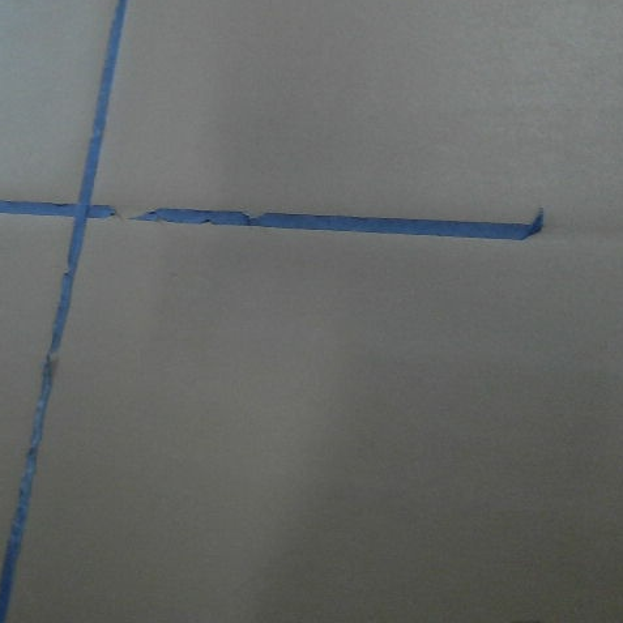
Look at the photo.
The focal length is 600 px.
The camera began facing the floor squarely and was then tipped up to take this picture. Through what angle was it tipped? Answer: Around 15 degrees.
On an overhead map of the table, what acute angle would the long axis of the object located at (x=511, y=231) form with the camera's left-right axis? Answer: Around 5 degrees.
